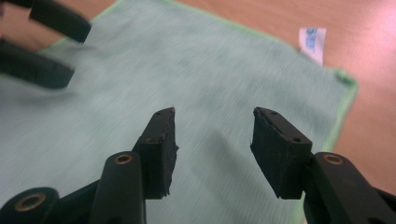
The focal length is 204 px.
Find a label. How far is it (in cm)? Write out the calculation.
Pixel: (312, 43)
Edges: (300, 46), (323, 46)
Span in pixels = 323 - 300 = 23 px
True span ≈ 2.2 cm
Depth = focal length * true span / span in pixels = 204 * 2.2 / 23 = 19.5 cm
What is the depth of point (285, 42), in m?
0.192
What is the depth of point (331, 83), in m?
0.162
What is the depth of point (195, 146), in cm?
13.7
